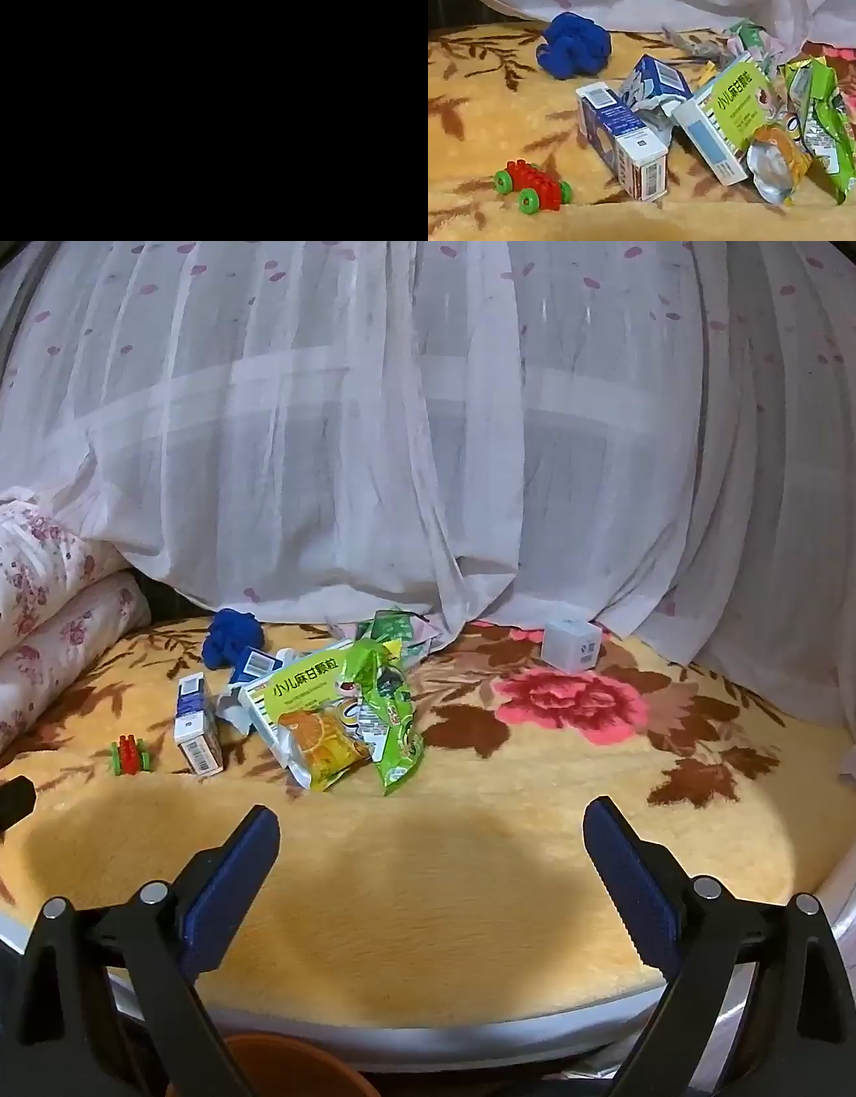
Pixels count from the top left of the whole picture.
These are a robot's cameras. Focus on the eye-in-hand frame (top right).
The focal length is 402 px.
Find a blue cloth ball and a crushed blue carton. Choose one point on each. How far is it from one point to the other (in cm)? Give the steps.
Blue cloth ball: at (575, 46), depth ~ 48.2 cm
Crushed blue carton: at (657, 85), depth ~ 36.7 cm
Gap in the image plane ~ 10.6 cm
Depth gap = 48.2 - 36.7 = 11.5 cm
Distance = sqrt(gap in the image plane**2 + depth gap**2) = sqrt(10.6**2 + 11.5**2) = 15.6 cm
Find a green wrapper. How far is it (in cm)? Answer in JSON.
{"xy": [821, 124], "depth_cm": 32.5}
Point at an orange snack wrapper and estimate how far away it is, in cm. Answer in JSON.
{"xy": [778, 164], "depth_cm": 29.8}
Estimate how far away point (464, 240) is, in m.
0.271
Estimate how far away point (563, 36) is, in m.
0.492
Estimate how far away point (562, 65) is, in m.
0.489
